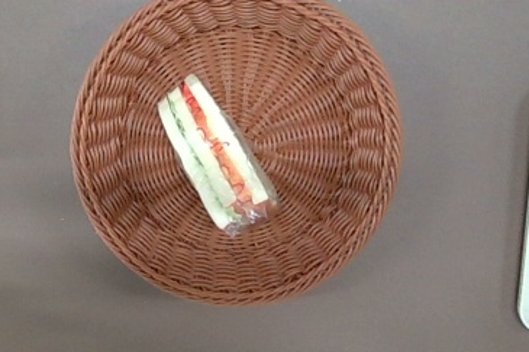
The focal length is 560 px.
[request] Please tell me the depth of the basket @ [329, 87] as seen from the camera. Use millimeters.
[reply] 521 millimeters
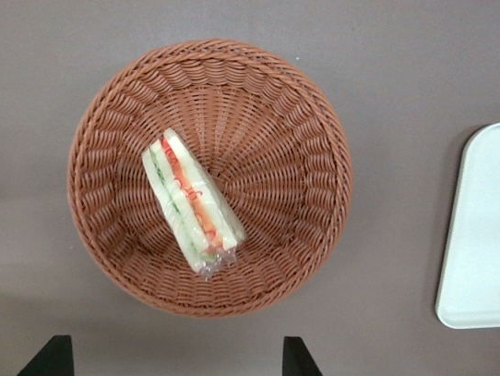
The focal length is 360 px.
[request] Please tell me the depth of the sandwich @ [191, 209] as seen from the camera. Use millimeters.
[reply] 326 millimeters
